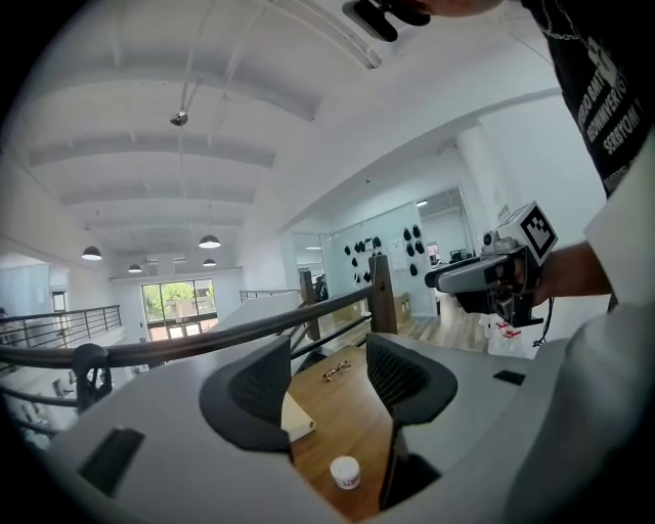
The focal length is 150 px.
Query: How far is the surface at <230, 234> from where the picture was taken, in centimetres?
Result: ~522.3 centimetres
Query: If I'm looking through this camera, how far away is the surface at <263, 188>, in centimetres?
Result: ~330.9 centimetres
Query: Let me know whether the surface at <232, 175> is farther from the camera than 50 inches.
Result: yes
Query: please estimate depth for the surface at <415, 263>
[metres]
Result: ~2.894 metres
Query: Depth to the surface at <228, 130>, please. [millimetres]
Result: ~1818 millimetres
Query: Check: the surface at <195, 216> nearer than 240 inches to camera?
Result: yes
